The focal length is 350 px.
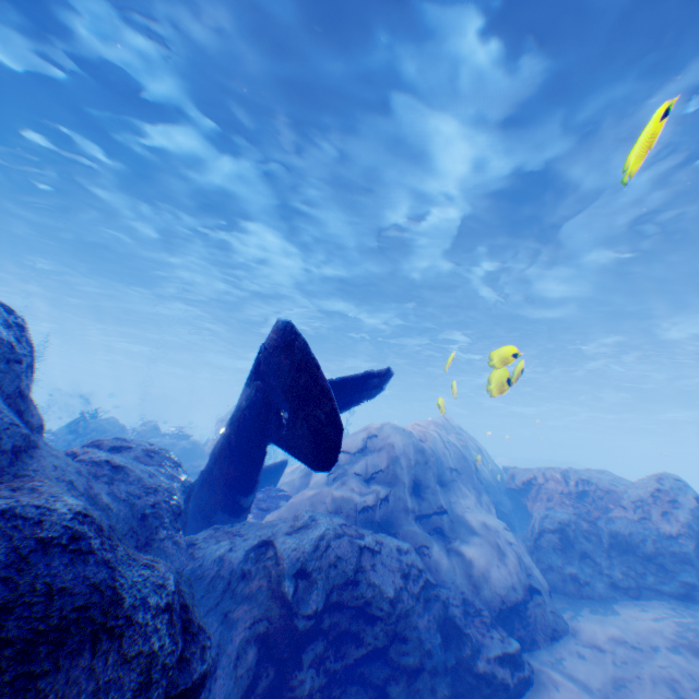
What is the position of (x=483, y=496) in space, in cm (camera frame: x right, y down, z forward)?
(416, 457, 1087)

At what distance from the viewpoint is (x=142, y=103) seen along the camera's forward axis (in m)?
11.2

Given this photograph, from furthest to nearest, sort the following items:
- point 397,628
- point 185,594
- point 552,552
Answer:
point 552,552 → point 397,628 → point 185,594

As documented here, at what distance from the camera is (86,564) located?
2.22m

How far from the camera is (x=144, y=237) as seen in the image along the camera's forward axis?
1880cm

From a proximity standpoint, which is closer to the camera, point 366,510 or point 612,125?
point 366,510

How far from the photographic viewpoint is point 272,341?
14.7ft

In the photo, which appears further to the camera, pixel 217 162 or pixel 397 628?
pixel 217 162

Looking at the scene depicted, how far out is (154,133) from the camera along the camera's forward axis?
12.3 meters

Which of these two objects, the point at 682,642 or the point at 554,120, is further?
the point at 554,120

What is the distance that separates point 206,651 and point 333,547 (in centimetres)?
332

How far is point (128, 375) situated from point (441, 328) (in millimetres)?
62371

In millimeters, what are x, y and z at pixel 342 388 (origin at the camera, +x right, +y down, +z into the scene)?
(-119, 652, 5875)

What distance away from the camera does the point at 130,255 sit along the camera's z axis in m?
20.9

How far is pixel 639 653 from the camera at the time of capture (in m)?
6.49

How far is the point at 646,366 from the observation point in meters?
26.8

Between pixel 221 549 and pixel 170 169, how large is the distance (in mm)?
14120

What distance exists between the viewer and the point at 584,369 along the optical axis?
1153 inches

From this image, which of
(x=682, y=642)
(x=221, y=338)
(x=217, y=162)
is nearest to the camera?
(x=682, y=642)

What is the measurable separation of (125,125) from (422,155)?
10269 mm

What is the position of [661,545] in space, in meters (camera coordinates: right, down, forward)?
(7.60, 4.78, 8.52)

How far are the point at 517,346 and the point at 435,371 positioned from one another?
10.4 m

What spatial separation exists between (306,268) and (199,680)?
60.9 ft
